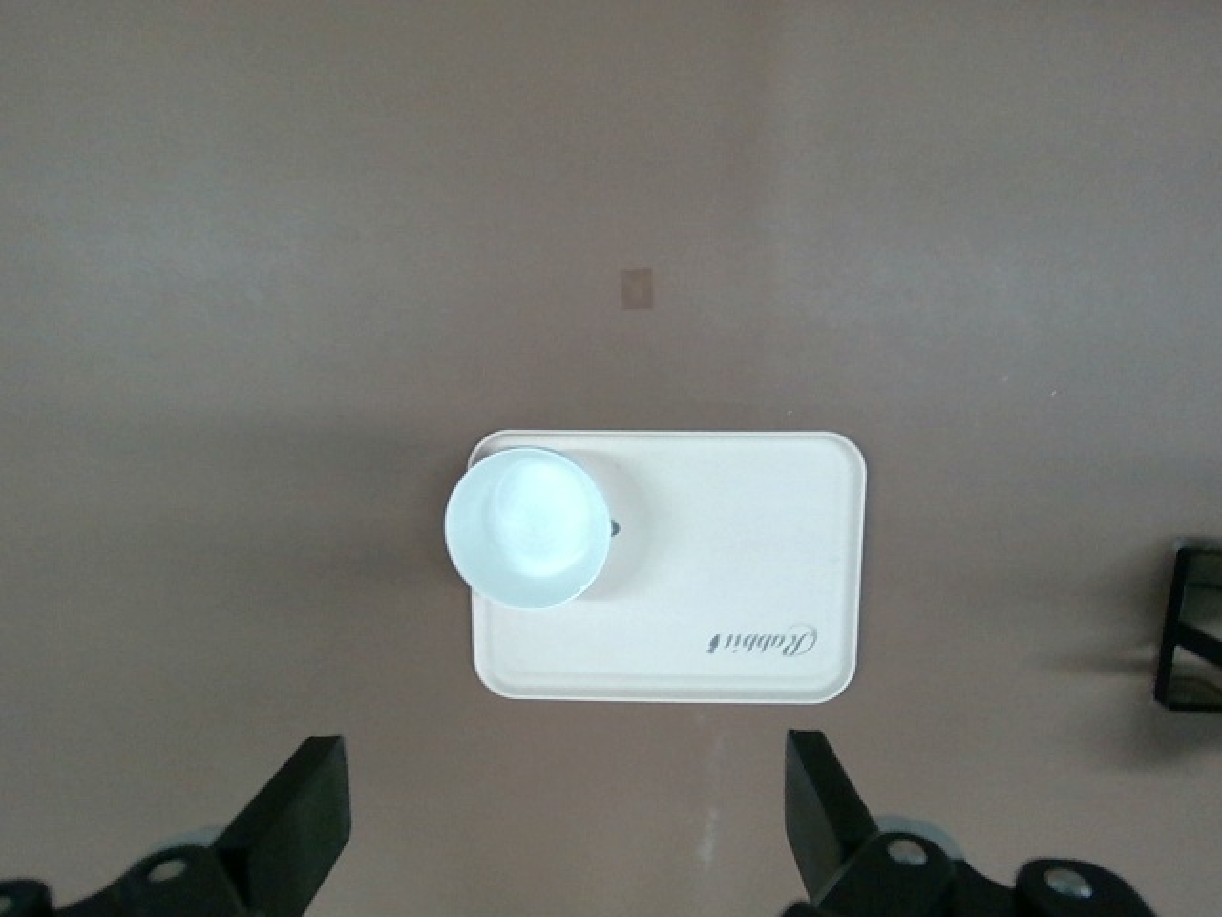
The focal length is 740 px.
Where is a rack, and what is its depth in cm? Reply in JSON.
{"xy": [1194, 633], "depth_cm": 54.9}
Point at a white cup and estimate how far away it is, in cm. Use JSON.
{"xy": [526, 526], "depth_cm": 56.6}
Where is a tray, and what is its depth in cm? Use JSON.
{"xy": [764, 575], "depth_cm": 58.4}
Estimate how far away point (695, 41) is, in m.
0.526
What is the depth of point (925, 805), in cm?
61.1
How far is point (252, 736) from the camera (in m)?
0.621
